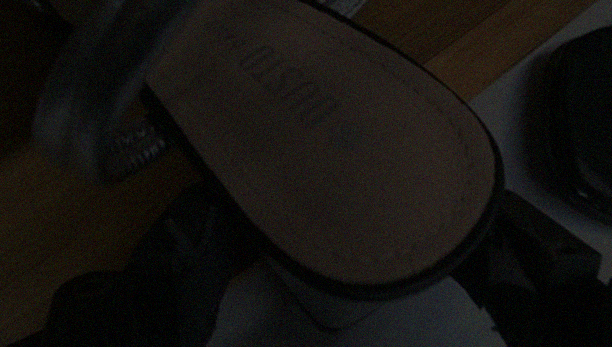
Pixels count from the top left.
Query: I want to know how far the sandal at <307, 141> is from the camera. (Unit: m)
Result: ~0.082 meters
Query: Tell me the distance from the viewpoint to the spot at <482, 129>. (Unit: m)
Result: ~0.079 meters
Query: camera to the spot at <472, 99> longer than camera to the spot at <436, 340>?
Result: yes
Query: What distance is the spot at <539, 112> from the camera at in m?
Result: ~0.156 meters
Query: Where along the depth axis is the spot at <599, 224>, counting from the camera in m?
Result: ~0.141 meters
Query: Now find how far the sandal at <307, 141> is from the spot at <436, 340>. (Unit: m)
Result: ~0.084 meters
